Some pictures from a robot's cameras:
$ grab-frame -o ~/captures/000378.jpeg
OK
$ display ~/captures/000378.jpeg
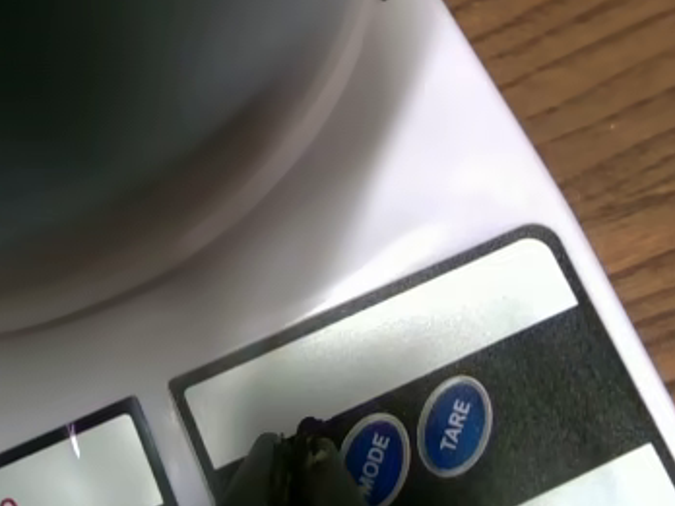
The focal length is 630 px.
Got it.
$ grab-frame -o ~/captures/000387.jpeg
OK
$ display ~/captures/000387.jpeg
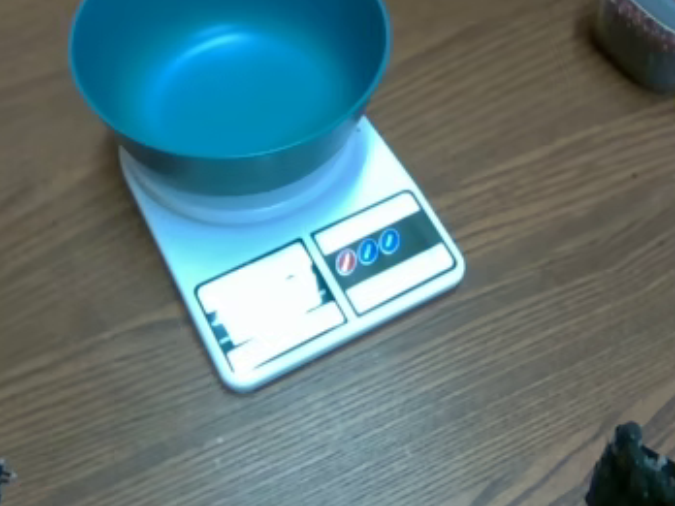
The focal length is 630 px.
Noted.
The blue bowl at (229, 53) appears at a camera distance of 396 millimetres.
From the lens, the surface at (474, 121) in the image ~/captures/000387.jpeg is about 437 millimetres away.
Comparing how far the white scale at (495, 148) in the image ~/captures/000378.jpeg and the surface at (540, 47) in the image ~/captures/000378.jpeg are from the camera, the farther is the surface at (540, 47) in the image ~/captures/000378.jpeg.
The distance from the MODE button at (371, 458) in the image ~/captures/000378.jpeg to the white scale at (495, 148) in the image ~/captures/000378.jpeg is 57 millimetres.
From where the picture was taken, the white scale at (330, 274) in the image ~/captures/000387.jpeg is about 355 millimetres away.
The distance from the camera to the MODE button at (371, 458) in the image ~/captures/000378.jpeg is 99 millimetres.
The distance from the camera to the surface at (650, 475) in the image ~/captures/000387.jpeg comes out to 87 millimetres.
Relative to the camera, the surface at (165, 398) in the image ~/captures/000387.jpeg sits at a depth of 335 millimetres.
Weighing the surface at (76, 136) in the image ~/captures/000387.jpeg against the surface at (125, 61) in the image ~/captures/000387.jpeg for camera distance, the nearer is the surface at (125, 61) in the image ~/captures/000387.jpeg.
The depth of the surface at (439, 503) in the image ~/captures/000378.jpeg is 98 millimetres.
